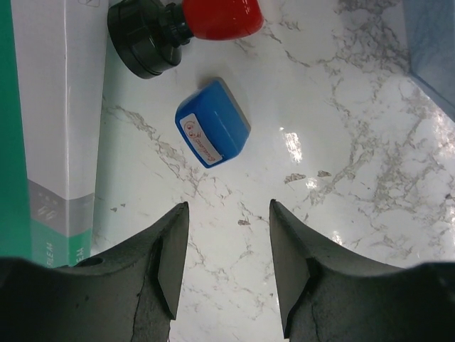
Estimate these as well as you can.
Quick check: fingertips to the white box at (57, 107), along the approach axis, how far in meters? 0.053 meters
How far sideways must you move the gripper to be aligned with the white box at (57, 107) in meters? left by 0.101 meters
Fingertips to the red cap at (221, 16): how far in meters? 0.096 meters
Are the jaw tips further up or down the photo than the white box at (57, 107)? down
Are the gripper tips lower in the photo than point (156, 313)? no
